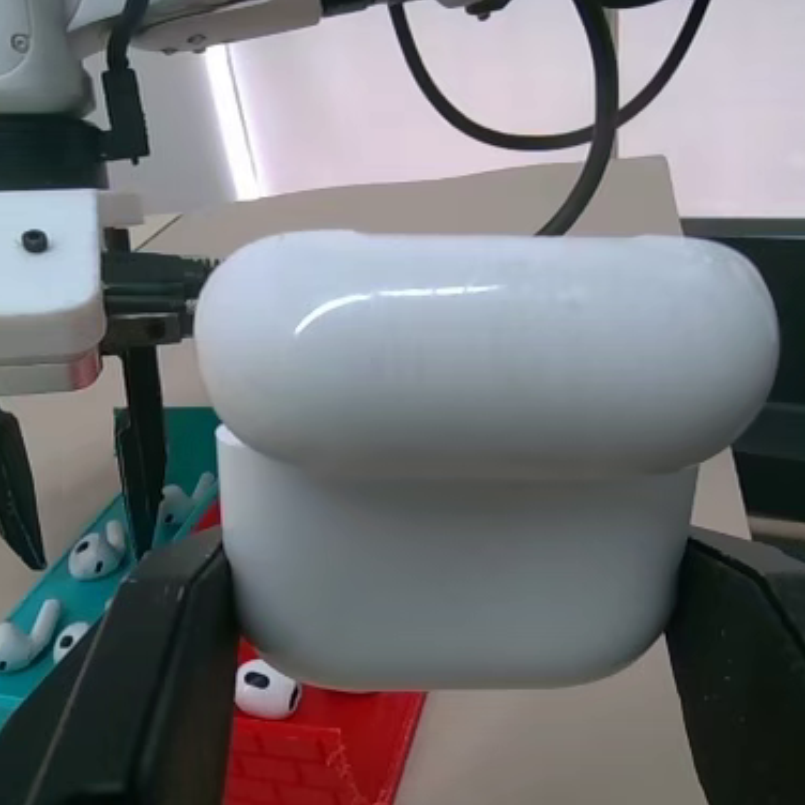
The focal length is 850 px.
Give your best guess for how wide the white case @ x=482, y=472 is.
1) 1.8 inches
2) 1.0 inches

1) 1.8 inches

Tell me the distance from the viewpoint to the white case @ x=482, y=472.
1) 2.9 inches
2) 12.0 inches
3) 24.5 inches
4) 5.9 inches

1) 2.9 inches

